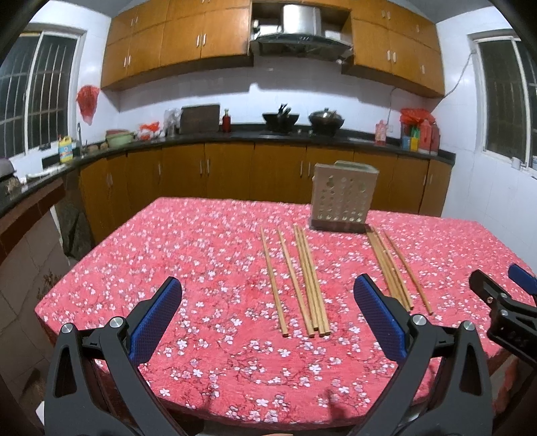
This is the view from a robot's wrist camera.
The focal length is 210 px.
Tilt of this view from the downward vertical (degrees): 64
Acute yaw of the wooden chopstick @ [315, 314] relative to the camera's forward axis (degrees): 1
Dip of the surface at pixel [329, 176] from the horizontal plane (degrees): 83
